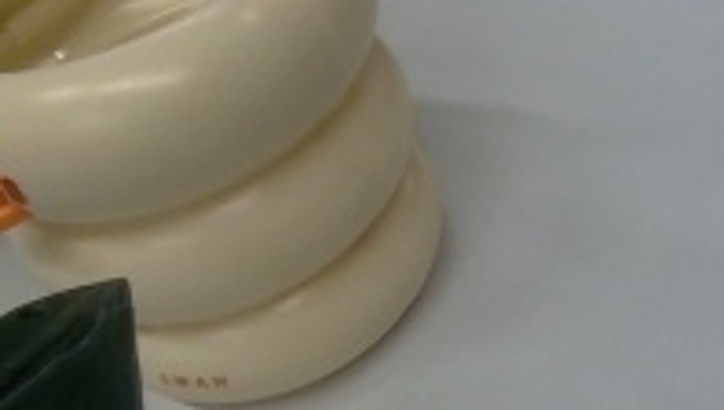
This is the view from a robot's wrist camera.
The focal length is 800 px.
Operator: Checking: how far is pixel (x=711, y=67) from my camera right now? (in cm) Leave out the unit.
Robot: 25.5
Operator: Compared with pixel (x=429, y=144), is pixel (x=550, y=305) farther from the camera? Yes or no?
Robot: No.
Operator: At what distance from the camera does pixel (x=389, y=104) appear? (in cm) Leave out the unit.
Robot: 18.3
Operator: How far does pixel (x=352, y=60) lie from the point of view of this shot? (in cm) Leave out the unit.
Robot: 16.7
